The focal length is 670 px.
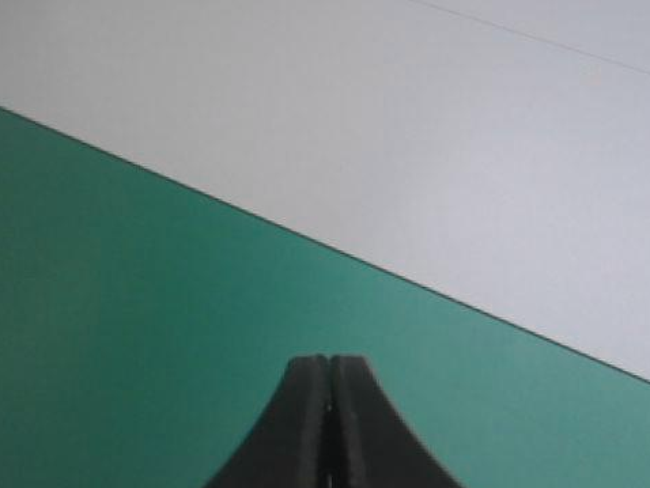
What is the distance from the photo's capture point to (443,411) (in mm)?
366

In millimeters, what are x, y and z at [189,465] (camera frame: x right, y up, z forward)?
(-67, -109, 334)

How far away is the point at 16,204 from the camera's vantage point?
0.429 meters

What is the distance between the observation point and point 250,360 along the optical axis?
14.71 inches

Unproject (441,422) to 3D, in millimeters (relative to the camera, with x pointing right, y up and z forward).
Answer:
(62, -95, 362)

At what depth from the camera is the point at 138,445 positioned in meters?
0.338

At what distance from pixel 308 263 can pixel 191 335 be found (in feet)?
0.283

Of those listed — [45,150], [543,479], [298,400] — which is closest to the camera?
[298,400]

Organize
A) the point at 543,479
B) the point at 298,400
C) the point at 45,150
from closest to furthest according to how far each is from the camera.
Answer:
1. the point at 298,400
2. the point at 543,479
3. the point at 45,150

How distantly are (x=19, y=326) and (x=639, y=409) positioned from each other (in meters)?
0.345

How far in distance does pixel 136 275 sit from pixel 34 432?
0.104 m

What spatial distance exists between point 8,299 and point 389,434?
1.145ft

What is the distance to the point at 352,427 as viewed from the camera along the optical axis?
0.093 metres

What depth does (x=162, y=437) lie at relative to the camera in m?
0.342

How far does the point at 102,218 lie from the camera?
0.429m

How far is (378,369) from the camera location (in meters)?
0.379

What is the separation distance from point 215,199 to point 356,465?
1.227 ft

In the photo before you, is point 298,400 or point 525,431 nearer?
point 298,400

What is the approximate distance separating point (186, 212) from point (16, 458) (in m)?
0.176

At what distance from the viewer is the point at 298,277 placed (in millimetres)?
413

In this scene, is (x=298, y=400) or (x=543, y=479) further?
(x=543, y=479)

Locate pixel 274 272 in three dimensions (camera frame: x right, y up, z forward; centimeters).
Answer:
(-3.1, -1.8, 41.4)
